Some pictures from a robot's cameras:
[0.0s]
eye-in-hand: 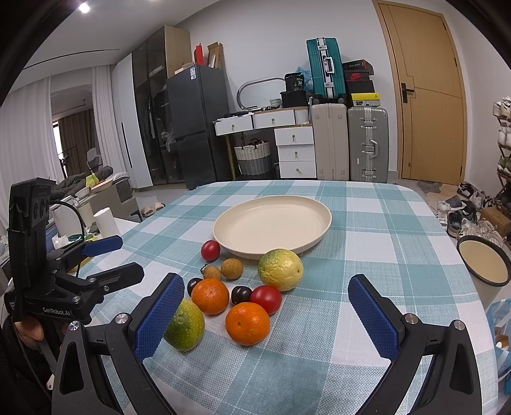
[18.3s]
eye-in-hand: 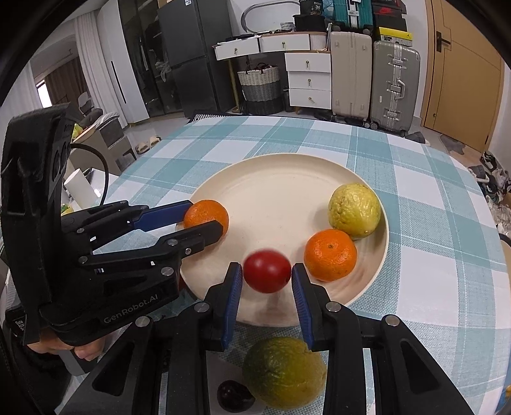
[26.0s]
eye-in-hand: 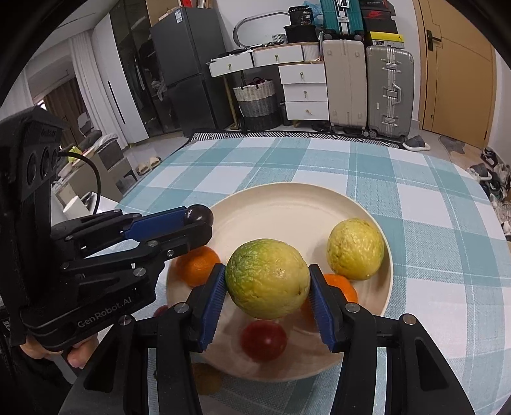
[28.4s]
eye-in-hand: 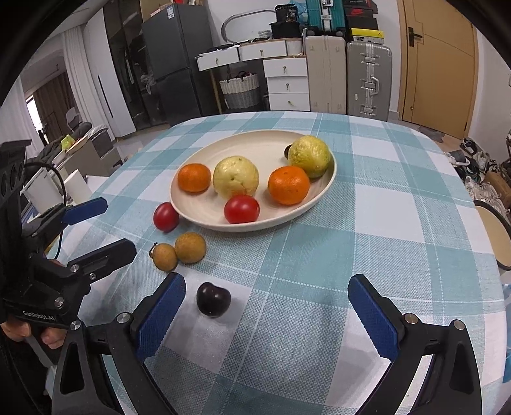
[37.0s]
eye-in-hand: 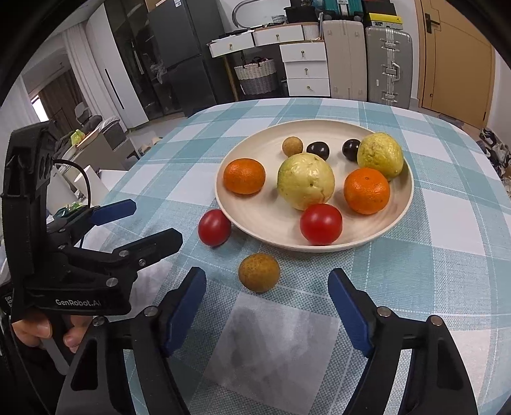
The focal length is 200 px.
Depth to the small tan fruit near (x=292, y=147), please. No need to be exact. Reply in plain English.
The small tan fruit near (x=292, y=147) has a depth from the camera of 9 inches.
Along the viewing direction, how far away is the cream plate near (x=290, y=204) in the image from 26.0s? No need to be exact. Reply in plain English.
Measured from the camera, the cream plate near (x=290, y=204) in the image from 26.0s is 9 inches away.
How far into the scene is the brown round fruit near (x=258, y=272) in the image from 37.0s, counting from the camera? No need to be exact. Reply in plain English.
The range from the camera to the brown round fruit near (x=258, y=272) in the image from 37.0s is 5 inches.
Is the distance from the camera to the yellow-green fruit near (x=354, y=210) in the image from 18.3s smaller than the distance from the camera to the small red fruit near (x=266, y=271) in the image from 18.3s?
No
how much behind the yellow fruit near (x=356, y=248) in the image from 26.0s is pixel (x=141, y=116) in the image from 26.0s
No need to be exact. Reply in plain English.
The additional distance from the camera to pixel (x=141, y=116) in the image from 26.0s, beyond the yellow fruit near (x=356, y=248) in the image from 26.0s, is 92 inches.
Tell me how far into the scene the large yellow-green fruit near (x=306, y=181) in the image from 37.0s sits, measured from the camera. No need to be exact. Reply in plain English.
The camera's distance to the large yellow-green fruit near (x=306, y=181) in the image from 37.0s comes out to 6 inches.
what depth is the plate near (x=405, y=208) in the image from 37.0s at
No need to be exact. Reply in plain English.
In camera coordinates, the plate near (x=405, y=208) in the image from 37.0s has a depth of 5 inches.
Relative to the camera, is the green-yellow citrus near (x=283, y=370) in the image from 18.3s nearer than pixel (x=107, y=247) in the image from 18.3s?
Yes
